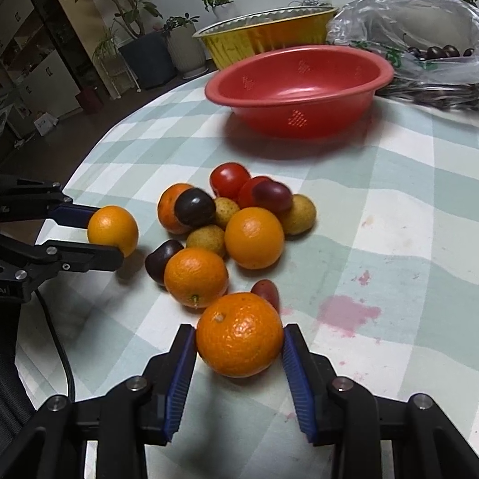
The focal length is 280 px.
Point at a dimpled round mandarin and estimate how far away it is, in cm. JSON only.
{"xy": [239, 334], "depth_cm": 10.5}
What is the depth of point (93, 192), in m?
0.303
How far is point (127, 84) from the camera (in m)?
2.246
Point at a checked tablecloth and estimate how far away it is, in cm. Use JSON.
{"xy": [441, 228], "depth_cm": 14.9}
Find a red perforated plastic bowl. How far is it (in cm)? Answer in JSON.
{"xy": [298, 83], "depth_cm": 29.6}
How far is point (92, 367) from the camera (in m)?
0.166
